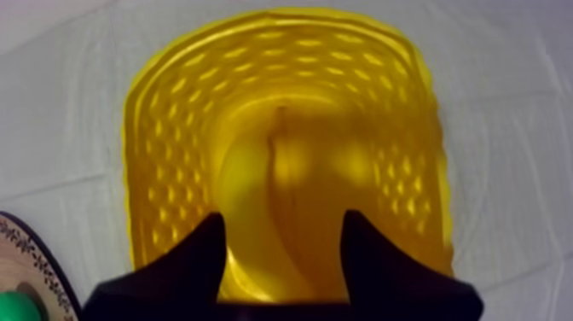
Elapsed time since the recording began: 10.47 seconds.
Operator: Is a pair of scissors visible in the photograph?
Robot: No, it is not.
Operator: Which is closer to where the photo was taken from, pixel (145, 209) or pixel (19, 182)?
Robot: Pixel (145, 209) is nearer the lens.
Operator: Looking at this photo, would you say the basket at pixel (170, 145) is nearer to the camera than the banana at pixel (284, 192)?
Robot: Yes.
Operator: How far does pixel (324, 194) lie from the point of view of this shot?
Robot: That's 26.7 centimeters.
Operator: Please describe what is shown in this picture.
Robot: Dark gripper fingers are positioned above a yellow basket holding what appears to be a banana, on a pale grey-white surface with part of a patterned round item and a green object at the lower left.
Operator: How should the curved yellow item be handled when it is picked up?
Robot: It should be grasped gently around its middle to avoid bruising it.
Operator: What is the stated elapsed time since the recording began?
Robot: 10.47 seconds.
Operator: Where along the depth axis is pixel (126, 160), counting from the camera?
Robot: About 17.3 centimeters from the camera.
